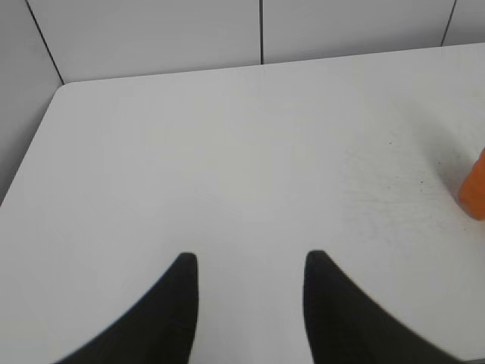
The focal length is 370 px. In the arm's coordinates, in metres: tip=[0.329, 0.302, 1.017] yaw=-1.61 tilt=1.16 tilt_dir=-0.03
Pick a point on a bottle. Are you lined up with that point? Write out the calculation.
Bottle: at (473, 190)
Where the gripper would land if it went straight down: below the picture
Offset right in the picture ≈ 0.256 m
Offset up in the picture ≈ 0.234 m
Picture right, in the arm's axes = (cos(yaw), sin(yaw)) = (cos(-1.61), sin(-1.61)) = (-0.039, -0.999)
Picture up, in the arm's axes = (-sin(yaw), cos(yaw)) = (0.999, -0.039)
Move = offset right × picture right + offset up × picture up = 0.256 × (-0.039, -0.999) + 0.234 × (0.999, -0.039) = (0.224, -0.265) m
Target = tip + move = (0.329, 0.302) + (0.224, -0.265) = (0.553, 0.037) m
Distance to move = √(0.224² + (-0.265)²) = 0.347 m
Lined up (within 0.02 m)? 0.347 ≥ 0.02, so no
